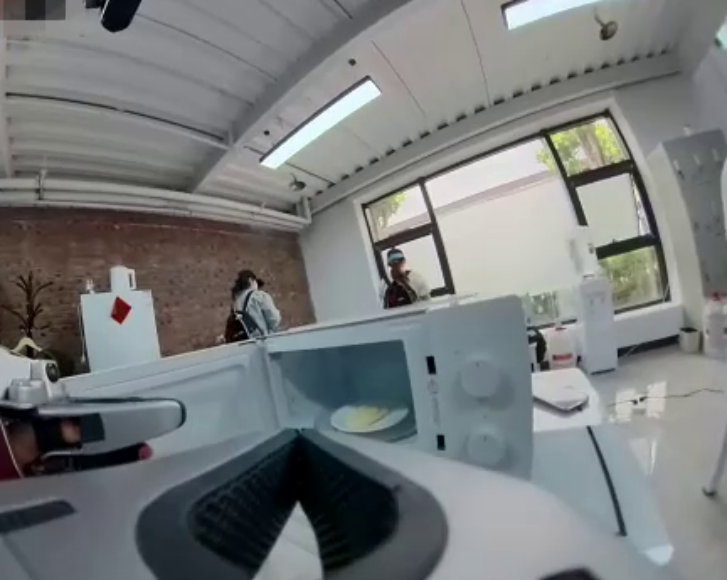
- What depth would a depth sensor at the camera report for the surface at [436, 115]?
- 2.45 meters
- Checking: how far is the surface at [510, 372] from the surface at [222, 105]?
- 2.32 meters
- Please tell me the depth of the surface at [357, 229] as seen from the camera.
- 3.40 meters
